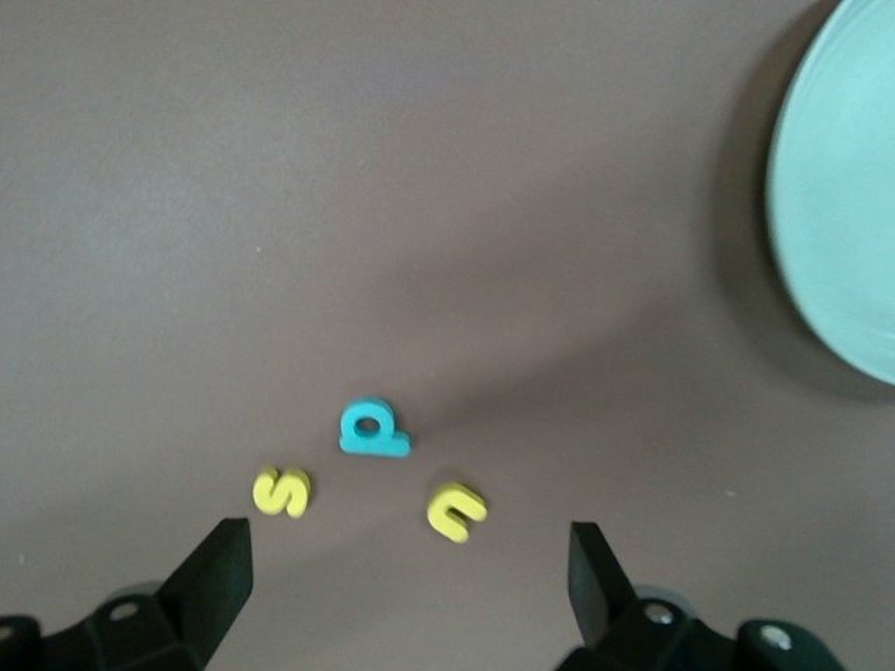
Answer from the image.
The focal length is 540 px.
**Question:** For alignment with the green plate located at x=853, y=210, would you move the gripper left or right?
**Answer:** right

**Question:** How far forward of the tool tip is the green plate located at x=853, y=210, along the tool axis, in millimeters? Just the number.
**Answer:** 87

